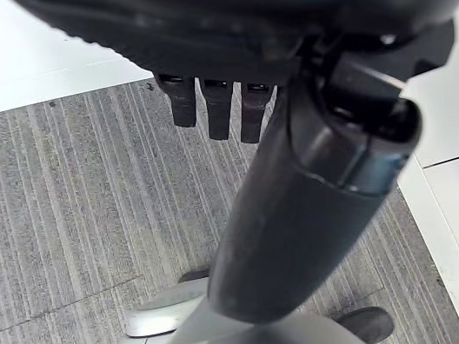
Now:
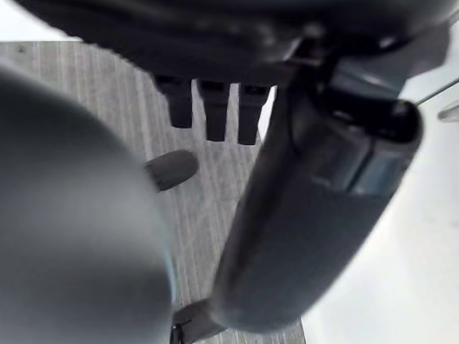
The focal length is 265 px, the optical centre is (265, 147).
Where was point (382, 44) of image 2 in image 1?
on the gripper
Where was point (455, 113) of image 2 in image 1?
out of view
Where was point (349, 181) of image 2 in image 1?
on the gripper
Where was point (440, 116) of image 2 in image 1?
out of view
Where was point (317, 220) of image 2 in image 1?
on the gripper
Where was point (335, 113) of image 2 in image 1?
on the gripper
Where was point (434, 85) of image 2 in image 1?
out of view
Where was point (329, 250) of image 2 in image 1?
on the gripper
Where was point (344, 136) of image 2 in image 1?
on the gripper
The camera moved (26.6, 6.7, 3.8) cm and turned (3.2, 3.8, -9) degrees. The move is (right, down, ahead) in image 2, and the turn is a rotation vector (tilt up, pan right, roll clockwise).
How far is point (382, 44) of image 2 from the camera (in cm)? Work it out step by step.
Match in image 1: it moves with the camera, so can't triangulate
Depth by eye ≈ 5.6 cm
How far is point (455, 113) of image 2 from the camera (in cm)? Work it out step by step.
Match in image 1: out of view, so can't triangulate
Depth by eye ≈ 21.3 cm
